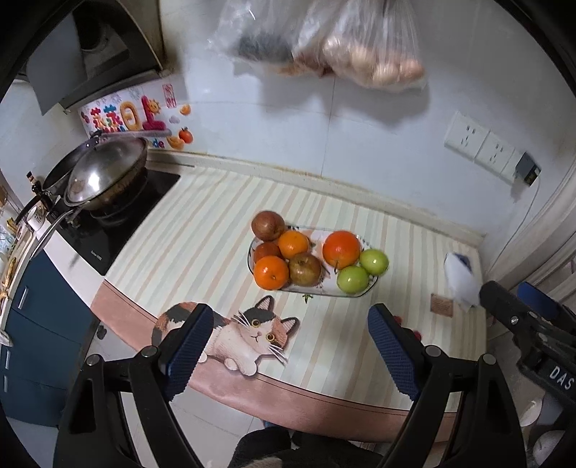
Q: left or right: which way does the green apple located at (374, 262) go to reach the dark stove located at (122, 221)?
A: left
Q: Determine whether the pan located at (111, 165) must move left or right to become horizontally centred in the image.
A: right
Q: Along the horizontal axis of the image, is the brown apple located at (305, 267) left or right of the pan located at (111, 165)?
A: right
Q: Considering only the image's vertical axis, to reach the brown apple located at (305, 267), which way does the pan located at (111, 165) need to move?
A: down
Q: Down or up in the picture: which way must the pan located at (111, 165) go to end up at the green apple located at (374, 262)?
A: down
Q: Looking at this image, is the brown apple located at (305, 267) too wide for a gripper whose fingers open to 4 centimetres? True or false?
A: true
